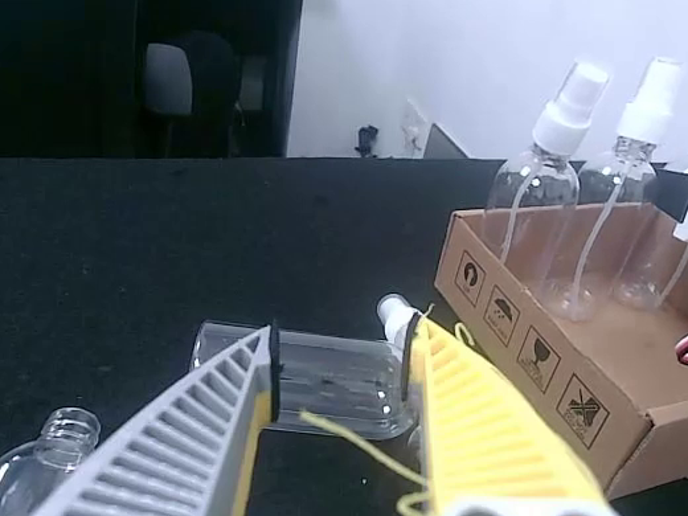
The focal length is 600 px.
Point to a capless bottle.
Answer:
[335,387]

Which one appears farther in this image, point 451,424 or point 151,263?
point 151,263

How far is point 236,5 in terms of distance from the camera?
4.938ft

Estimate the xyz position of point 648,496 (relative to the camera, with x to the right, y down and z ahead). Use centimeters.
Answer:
(13.2, 10.4, 26.4)

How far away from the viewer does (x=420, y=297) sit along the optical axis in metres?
0.35

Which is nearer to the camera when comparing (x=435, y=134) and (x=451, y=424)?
(x=451, y=424)

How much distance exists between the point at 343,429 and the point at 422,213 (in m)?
0.21

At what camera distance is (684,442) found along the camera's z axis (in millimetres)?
251

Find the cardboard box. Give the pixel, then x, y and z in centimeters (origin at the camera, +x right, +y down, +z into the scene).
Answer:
(539,369), at (9.2, 5.3, 28.6)

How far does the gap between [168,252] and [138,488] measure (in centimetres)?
28.1

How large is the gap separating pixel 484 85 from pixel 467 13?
0.16m

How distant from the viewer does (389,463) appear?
0.25 m

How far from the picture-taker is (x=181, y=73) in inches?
45.73

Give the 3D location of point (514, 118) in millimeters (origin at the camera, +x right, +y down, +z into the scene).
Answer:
(325, -267, 1147)

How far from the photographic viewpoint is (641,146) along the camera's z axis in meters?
0.31

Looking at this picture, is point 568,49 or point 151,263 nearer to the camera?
point 151,263

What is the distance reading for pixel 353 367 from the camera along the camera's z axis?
30.0cm

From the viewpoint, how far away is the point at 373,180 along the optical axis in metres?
0.46

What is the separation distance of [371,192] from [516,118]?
787 millimetres
